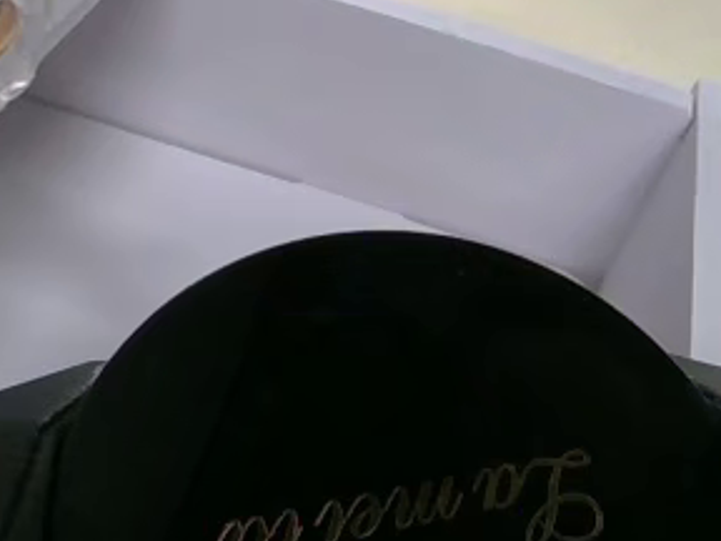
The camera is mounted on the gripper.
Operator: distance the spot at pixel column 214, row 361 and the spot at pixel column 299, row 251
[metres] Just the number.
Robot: 0.012
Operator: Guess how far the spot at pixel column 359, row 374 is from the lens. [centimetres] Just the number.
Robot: 7.5
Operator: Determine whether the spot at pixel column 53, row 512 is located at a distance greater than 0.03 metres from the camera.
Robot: yes
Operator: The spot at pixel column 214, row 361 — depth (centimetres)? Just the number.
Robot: 7.4
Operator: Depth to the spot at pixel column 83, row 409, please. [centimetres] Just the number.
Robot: 7.2
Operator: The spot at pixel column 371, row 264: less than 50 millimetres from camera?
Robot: no
